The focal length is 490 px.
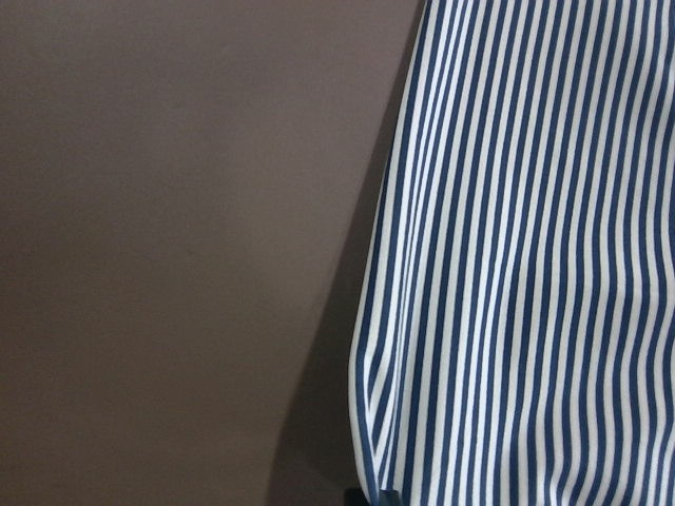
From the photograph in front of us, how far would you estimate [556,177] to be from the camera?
0.747 ft

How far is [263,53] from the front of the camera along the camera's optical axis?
0.22 metres

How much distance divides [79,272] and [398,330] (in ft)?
0.45

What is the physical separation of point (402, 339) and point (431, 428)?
38mm

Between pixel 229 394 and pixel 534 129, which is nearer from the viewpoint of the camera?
pixel 229 394

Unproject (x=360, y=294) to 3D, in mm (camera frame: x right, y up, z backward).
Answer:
(9, -16, -208)

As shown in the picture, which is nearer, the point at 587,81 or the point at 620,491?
the point at 620,491

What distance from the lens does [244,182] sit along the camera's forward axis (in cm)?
21.4

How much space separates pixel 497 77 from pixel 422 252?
0.300 ft

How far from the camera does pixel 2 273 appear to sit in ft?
0.69

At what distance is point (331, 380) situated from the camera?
0.669 ft

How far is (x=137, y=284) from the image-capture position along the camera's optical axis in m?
0.21

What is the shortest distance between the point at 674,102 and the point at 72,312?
28.8cm

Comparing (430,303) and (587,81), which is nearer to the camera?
(430,303)

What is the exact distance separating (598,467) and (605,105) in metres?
0.16

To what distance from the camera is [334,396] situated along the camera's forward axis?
20.3cm

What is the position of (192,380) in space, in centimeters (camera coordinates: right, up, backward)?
(-6.0, -5.1, -20.3)

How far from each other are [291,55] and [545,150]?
0.12 meters

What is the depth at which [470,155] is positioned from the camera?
0.22m

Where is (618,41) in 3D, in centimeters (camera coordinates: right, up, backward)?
(13.4, 10.3, -23.4)

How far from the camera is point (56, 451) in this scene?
0.20 m
